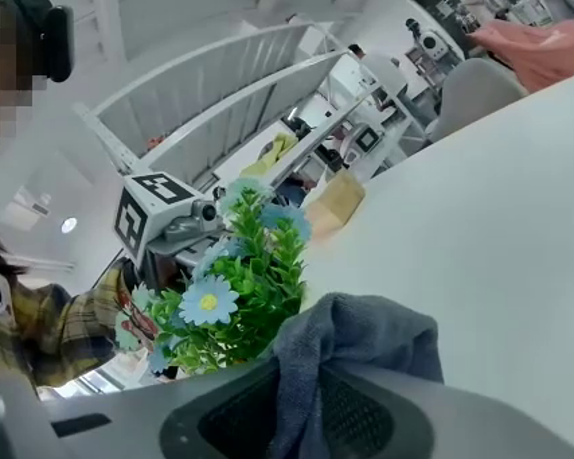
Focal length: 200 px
<question>Depth-wise, which is further back, the point at 261,100 or the point at 343,144?</question>
<answer>the point at 343,144</answer>
<question>Estimate how far the point at 261,100 lies from the point at 343,144 in the physical scene. I need it in metres.</question>
<answer>about 0.84 metres</answer>
<question>camera to the point at 292,156 distance pls
I need it in metres.</question>
<answer>about 0.99 metres</answer>
<question>What distance separates the point at 199,148 from the camera, in metres?</question>
<answer>about 1.08 metres</answer>
<question>Find the depth of the point at 168,129. I need it in metres.</question>
<answer>about 1.31 metres</answer>
<question>Can you tell if the point at 144,150 is more than 3 metres away from the camera?</question>
<answer>no</answer>
